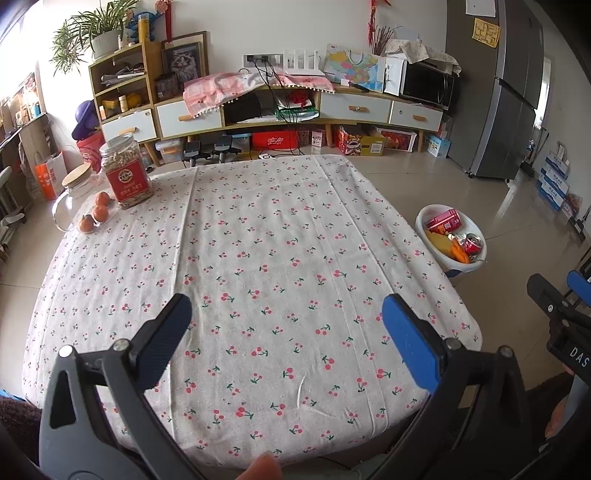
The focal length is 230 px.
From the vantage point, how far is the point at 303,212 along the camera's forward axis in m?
0.40

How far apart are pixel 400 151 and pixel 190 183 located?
1.47 meters

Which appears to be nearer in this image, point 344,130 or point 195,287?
point 195,287

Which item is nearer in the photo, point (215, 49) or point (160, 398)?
point (160, 398)

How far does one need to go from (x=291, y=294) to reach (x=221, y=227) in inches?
6.79

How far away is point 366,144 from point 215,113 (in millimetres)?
894

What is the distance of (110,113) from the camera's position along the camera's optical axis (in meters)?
0.89

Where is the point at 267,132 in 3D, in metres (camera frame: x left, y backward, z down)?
(0.111, -1.246, -0.590)

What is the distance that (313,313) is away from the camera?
0.27m

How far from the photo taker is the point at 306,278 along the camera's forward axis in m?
0.30

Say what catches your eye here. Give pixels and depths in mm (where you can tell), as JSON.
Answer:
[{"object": "white cherry-print cloth", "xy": [259, 240], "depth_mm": 355}, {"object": "wooden lid", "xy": [77, 176]}, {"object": "red label", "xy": [126, 172], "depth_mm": 369}]

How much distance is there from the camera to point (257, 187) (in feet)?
1.51

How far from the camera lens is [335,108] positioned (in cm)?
114.5

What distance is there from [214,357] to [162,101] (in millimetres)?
1289

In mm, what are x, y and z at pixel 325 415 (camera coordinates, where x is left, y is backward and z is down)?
(-40, -174, 186)

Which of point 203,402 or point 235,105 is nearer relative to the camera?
point 203,402

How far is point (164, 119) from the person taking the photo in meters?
1.00

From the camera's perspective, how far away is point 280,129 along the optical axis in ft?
4.17
